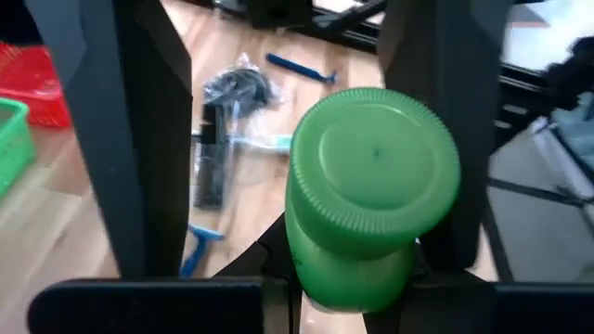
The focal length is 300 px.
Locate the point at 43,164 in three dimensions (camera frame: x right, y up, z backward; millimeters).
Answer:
(-252, 5, -293)

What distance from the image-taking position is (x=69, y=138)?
31.5 centimetres

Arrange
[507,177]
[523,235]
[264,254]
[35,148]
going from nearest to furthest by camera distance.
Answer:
[264,254], [35,148], [523,235], [507,177]

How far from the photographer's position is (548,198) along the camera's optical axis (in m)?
1.726

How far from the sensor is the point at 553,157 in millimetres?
1941

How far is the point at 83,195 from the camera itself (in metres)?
0.286

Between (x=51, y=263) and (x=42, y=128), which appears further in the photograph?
(x=42, y=128)

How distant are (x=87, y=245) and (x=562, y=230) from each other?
6.923 ft

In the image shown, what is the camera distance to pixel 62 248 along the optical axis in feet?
0.842

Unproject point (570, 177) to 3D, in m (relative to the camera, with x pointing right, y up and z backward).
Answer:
(1.683, -0.049, -1.844)

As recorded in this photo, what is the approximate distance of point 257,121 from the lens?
0.388m

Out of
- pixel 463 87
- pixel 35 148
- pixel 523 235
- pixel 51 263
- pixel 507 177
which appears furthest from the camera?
pixel 507 177

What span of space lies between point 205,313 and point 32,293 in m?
0.293

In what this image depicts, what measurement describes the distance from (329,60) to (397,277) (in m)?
0.486

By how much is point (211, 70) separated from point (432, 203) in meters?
0.430

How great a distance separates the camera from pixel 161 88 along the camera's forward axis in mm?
67

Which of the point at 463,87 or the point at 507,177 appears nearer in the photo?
the point at 463,87

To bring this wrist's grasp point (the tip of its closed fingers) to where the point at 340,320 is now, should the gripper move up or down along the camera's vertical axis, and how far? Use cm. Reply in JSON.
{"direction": "down", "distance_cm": 11.9}

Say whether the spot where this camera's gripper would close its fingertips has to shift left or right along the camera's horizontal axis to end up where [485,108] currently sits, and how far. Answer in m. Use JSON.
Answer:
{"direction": "right", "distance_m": 0.020}

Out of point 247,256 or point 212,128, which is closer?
point 247,256

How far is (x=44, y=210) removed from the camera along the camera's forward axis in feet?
0.888

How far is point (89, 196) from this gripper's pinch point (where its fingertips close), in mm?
276

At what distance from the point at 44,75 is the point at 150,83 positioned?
40.7 cm

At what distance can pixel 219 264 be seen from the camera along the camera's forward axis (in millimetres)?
278

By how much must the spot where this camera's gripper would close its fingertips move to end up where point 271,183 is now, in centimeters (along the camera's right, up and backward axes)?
(-4.1, 0.4, -23.1)

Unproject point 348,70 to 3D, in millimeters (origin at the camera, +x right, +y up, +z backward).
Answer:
(82, 165, -497)

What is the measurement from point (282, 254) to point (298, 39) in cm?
50.9
